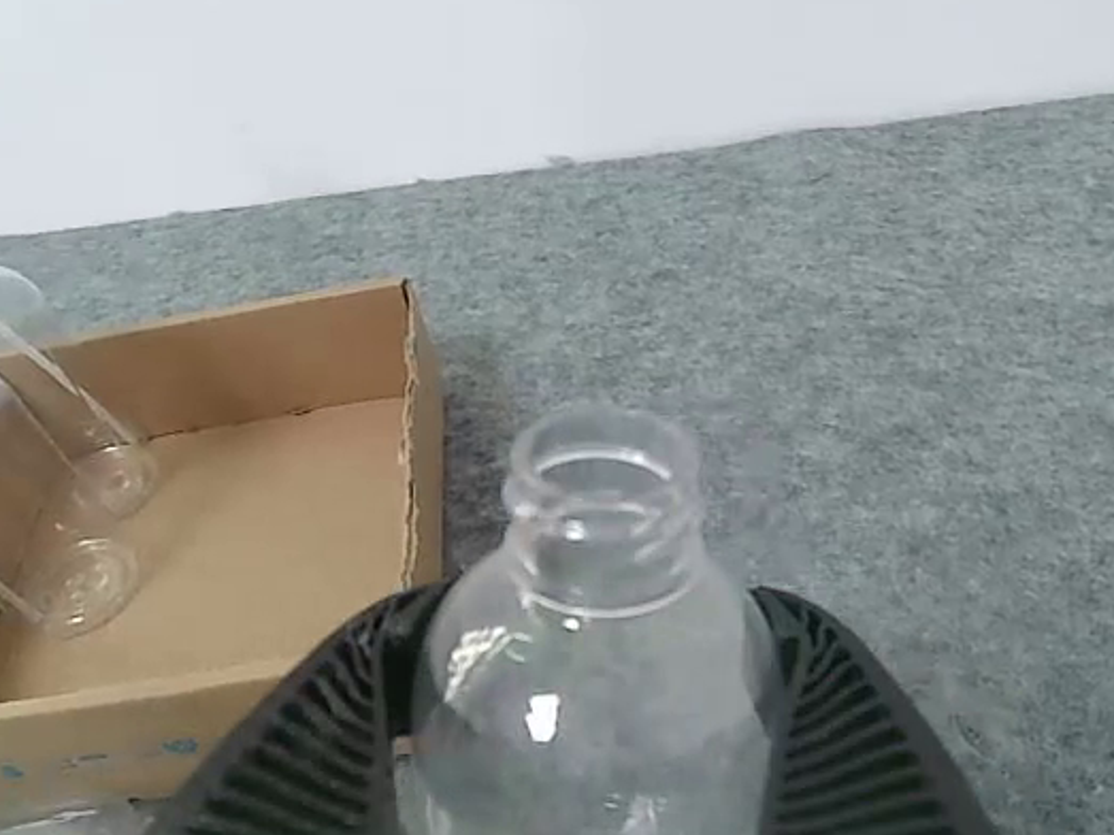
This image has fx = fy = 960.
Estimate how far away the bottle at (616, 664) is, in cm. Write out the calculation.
Physical size ≈ 4.0 cm
Edge pixels: (420, 664), (774, 664)
Size in pixels = 774 - 420 = 354 px
Depth = focal length × physical size / size in pixels = 960 × 4.0 / 354 = 10.8 cm
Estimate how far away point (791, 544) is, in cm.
31.2
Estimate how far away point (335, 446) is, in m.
0.377
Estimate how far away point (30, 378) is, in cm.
33.6
